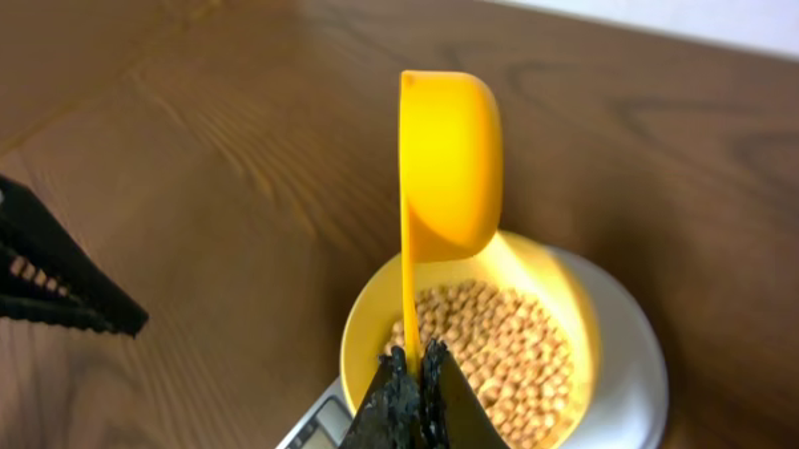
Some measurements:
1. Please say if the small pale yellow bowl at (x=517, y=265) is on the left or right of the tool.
right
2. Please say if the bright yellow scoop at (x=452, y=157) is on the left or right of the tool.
right
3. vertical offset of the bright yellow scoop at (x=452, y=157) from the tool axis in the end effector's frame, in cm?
up: 4 cm
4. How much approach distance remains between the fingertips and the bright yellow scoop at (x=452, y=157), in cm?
4 cm
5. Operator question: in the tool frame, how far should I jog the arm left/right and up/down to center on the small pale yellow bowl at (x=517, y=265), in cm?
right: 6 cm, down: 4 cm
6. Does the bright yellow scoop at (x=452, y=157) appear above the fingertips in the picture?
yes
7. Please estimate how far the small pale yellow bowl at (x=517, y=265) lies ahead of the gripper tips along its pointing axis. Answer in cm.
13 cm
